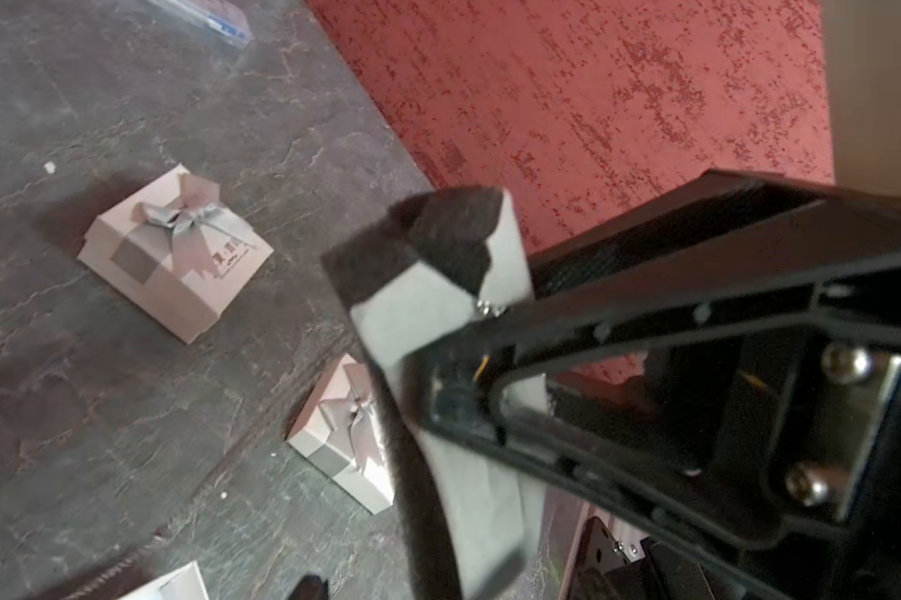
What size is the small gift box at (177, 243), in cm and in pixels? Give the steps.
Physical size ≈ 7.8 cm
Opposite edges: (132, 300), (218, 192)
Size in pixels = √((218 − 132)² + (300 − 192)²) = 138 px
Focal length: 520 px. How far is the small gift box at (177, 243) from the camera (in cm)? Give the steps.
Distance = focal length × physical size / size in pixels = 520 × 7.8 / 138 = 29.4 cm
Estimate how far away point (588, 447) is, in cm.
9.2
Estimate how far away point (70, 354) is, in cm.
25.4
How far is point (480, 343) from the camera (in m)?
0.09
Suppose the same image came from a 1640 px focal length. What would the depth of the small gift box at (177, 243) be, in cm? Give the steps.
Distance = focal length × physical size / size in pixels = 1640 × 7.8 / 138 = 92.7 cm
